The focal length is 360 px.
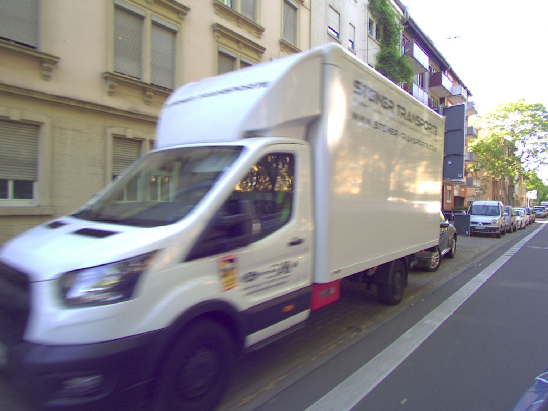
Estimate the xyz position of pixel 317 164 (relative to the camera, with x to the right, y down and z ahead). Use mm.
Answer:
(447, -411, 3707)

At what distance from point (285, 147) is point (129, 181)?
5.40ft

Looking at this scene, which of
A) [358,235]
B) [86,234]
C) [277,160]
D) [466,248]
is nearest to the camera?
[86,234]

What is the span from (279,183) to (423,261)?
5.00 m

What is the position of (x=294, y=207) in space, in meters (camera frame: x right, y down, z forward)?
(0.19, 0.02, 3.37)

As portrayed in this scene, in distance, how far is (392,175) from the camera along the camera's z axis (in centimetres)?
492

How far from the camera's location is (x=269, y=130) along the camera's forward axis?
3.32 meters

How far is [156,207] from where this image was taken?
2.74 m

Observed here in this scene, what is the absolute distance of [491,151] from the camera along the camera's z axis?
174ft

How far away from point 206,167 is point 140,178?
85 cm

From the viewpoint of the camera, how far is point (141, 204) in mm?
2848

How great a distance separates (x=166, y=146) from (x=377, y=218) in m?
2.72

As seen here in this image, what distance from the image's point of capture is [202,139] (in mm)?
3387

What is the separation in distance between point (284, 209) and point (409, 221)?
2781mm

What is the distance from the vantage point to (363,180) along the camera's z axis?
4231 mm

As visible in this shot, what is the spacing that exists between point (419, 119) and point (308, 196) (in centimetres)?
318

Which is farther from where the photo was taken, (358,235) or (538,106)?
(538,106)

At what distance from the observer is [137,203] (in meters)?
2.98

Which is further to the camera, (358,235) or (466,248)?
(466,248)

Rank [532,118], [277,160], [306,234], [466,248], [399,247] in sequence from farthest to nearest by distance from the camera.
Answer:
1. [532,118]
2. [466,248]
3. [399,247]
4. [306,234]
5. [277,160]

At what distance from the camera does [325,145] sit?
3.66 metres

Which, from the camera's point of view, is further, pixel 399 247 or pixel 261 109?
pixel 399 247

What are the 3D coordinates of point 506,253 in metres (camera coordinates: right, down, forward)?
(7.17, 1.41, 11.27)
